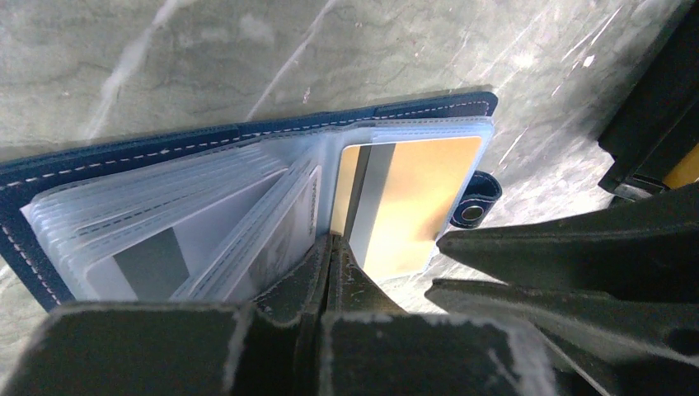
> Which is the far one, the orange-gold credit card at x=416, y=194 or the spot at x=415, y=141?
the orange-gold credit card at x=416, y=194
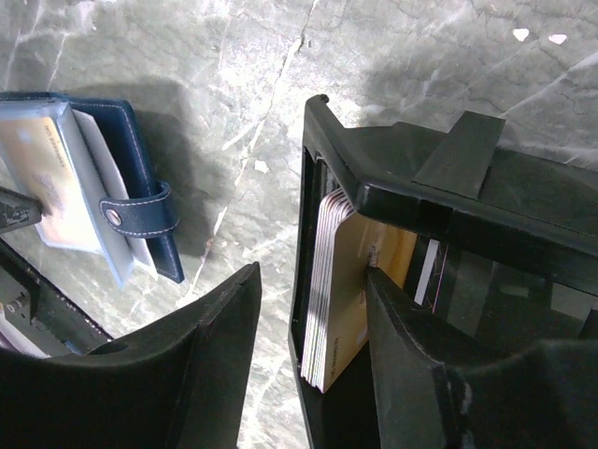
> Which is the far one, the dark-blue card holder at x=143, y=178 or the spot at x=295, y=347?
the dark-blue card holder at x=143, y=178
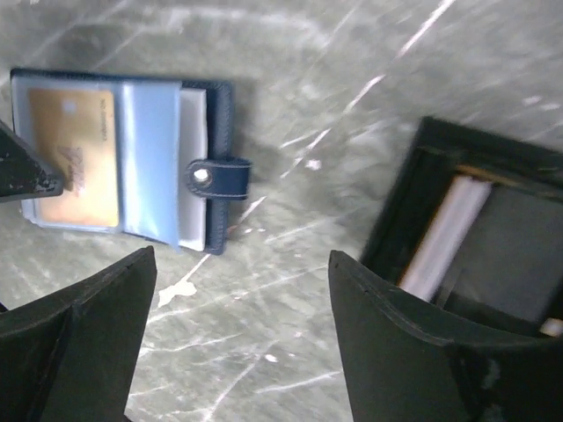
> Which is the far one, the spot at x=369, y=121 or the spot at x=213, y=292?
the spot at x=213, y=292
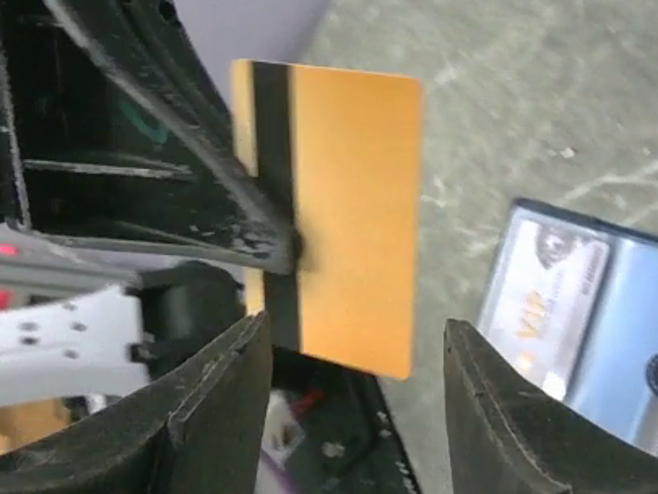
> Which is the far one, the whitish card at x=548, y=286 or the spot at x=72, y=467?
the whitish card at x=548, y=286
